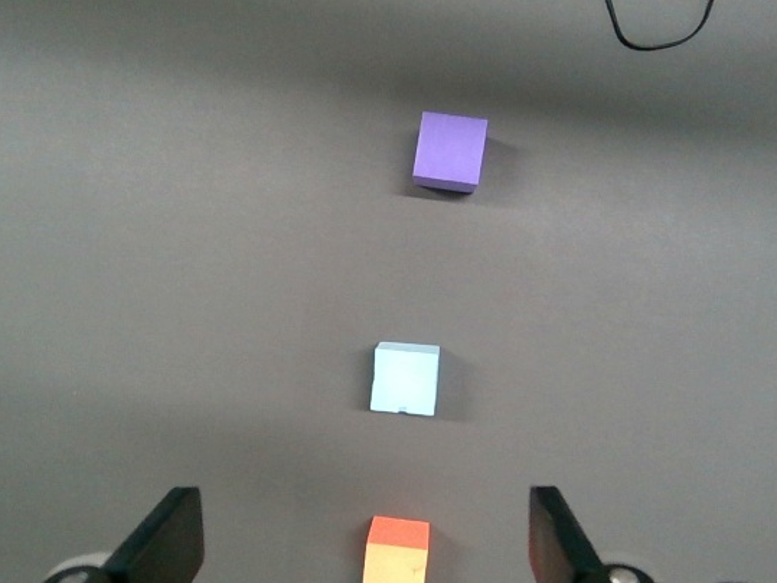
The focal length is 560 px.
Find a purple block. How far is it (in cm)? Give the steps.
Position in the image: (450, 145)
Opposite edges: (416, 147), (482, 157)
Apparent size = √((482 - 416)² + (157 - 147)²) = 67 px
Physical size ≈ 6.2 cm
Depth = focal length × physical size / apparent size = 560 × 6.2 / 67 = 51.8 cm
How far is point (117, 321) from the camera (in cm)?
61.6
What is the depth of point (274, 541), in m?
0.62
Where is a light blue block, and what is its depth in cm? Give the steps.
Position in the image: (405, 383)
Opposite edges: (374, 375), (437, 381)
Apparent size = √((437 - 374)² + (381 - 375)²) = 63 px
Physical size ≈ 5.9 cm
Depth = focal length × physical size / apparent size = 560 × 5.9 / 63 = 52.4 cm
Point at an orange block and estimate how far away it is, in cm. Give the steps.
Position in the image: (398, 541)
Opposite edges: (364, 560), (426, 566)
Apparent size = √((426 - 364)² + (566 - 560)²) = 62 px
Physical size ≈ 6.0 cm
Depth = focal length × physical size / apparent size = 560 × 6.0 / 62 = 54.2 cm
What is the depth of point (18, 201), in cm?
61.7
